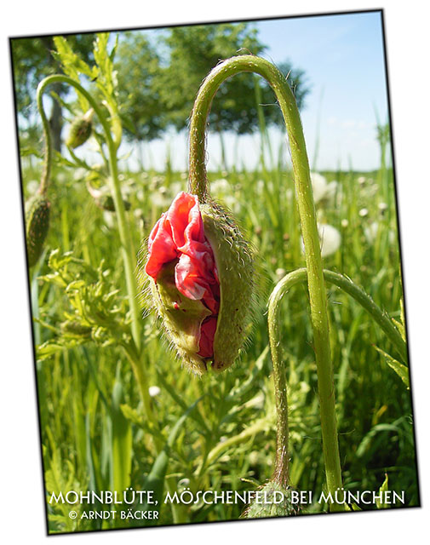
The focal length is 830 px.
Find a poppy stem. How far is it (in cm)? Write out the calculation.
Position in the image: (308, 236)
Opposite edges: (237, 59), (342, 508)
Size in pixels = sqrt((342 - 237)^2 + (508 - 59)^2) = 461 px
Physical size ≈ 7.0 cm
Depth = focal length * physical size / size in pixels = 830 * 7.0 / 461 = 12.6 cm
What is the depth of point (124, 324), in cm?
18.0
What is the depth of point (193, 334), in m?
0.121
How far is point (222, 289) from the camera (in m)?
0.121
